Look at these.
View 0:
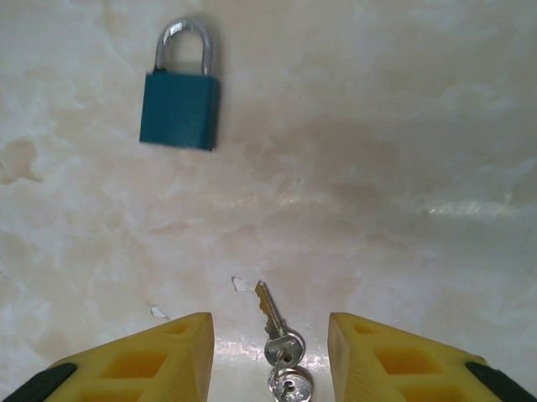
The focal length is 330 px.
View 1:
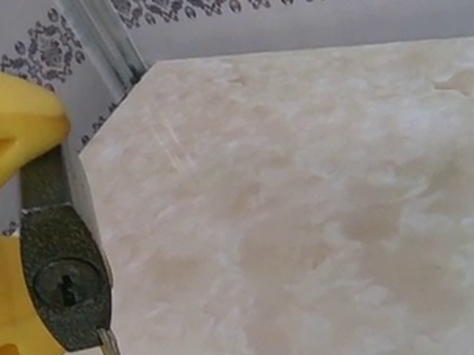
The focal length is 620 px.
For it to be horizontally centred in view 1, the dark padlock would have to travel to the right.
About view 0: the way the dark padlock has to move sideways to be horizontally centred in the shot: right.
